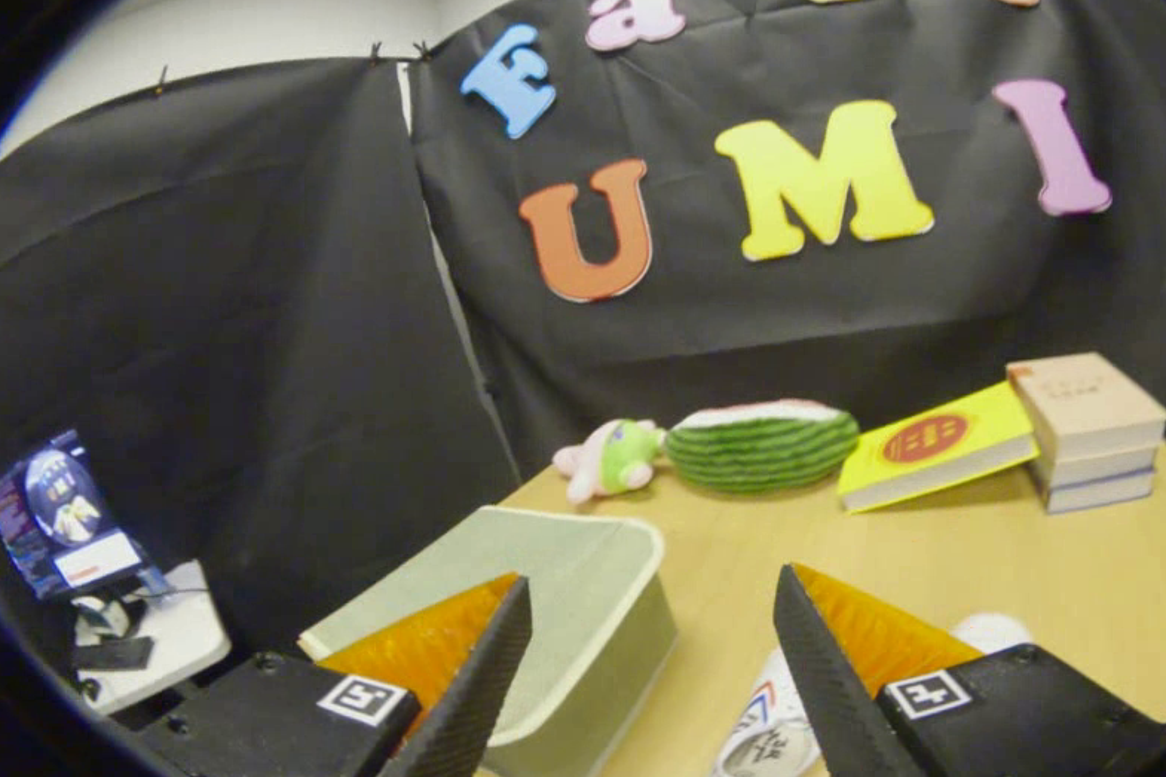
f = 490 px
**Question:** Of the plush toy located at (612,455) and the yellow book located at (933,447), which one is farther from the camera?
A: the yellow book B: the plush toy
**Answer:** B

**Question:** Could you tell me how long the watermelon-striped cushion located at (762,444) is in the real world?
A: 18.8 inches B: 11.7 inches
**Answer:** B

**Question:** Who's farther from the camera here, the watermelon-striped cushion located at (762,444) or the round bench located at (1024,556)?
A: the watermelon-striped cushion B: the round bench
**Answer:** A

